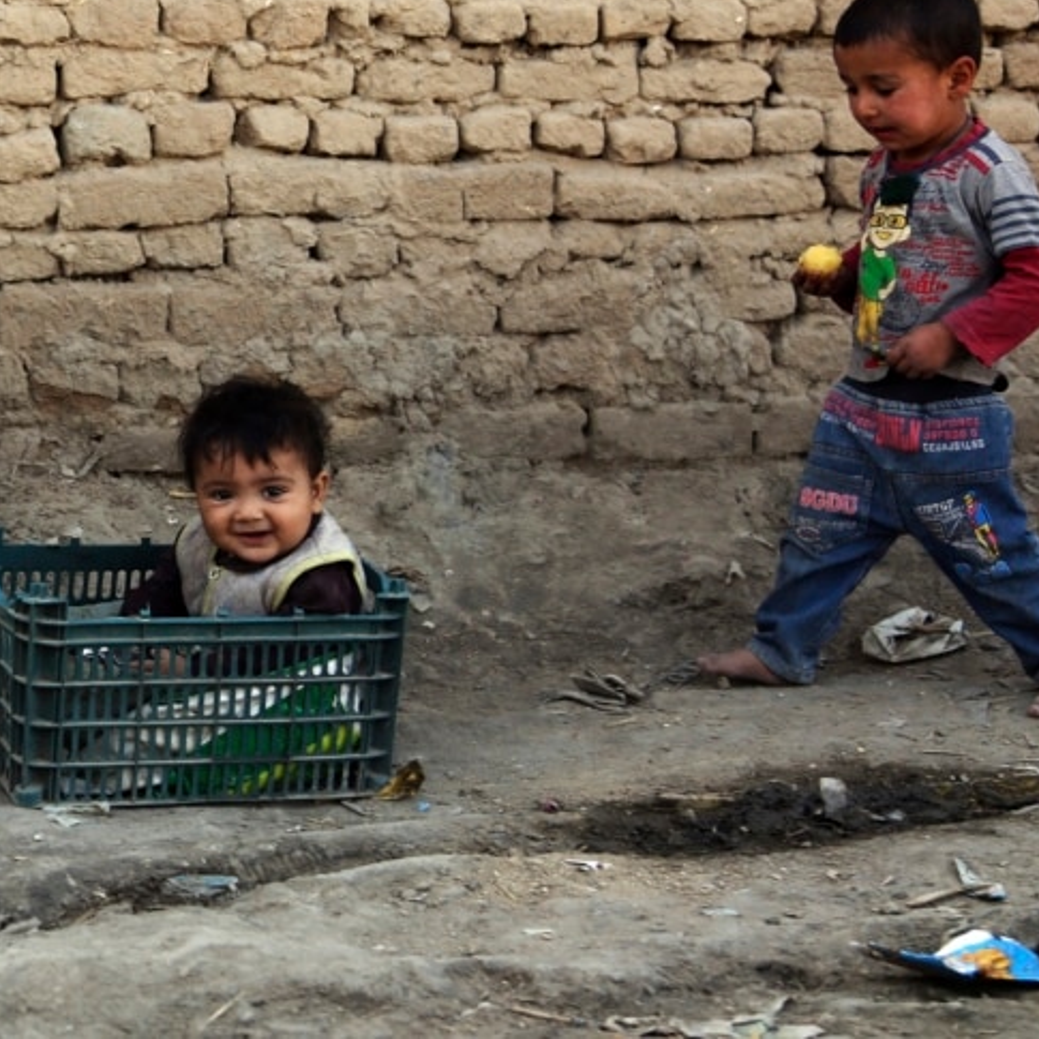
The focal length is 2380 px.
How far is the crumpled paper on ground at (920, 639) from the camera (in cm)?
487.9
